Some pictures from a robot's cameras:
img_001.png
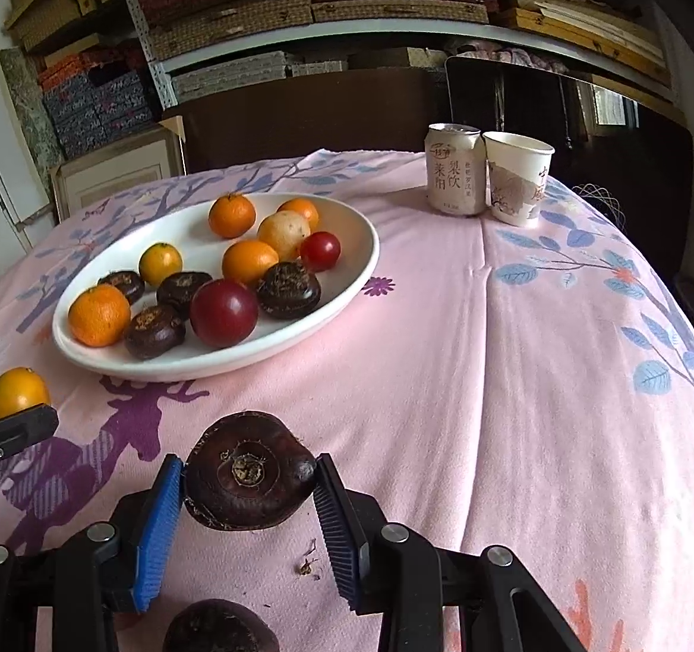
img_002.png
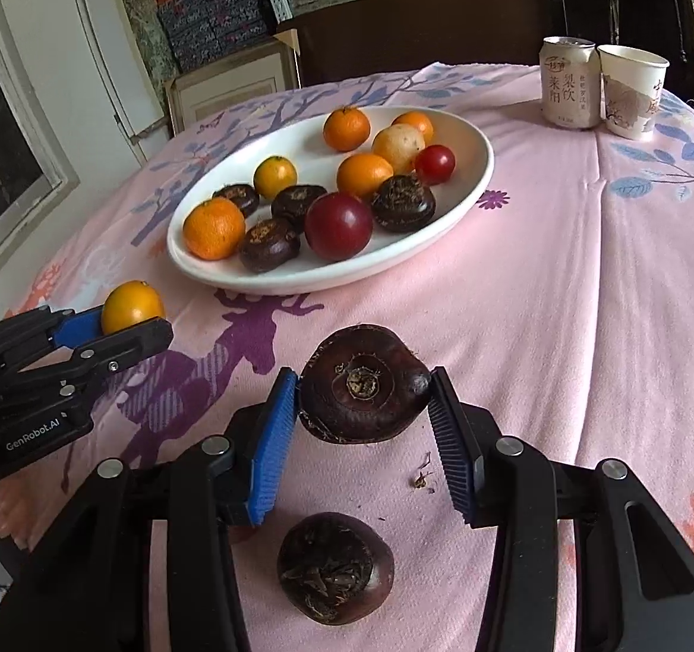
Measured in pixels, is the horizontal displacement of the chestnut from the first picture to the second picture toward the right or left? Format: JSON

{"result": "right"}

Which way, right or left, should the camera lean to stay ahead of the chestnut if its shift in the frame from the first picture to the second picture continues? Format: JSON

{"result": "right"}

